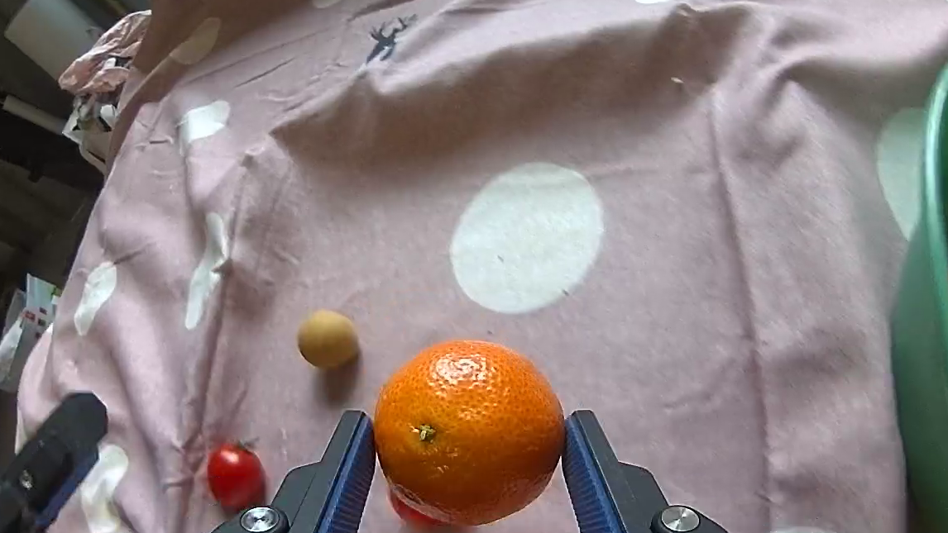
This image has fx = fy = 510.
* **the orange located at (470, 421) width across:** 4 cm
* **distance from camera to the orange located at (470, 421):** 10 cm
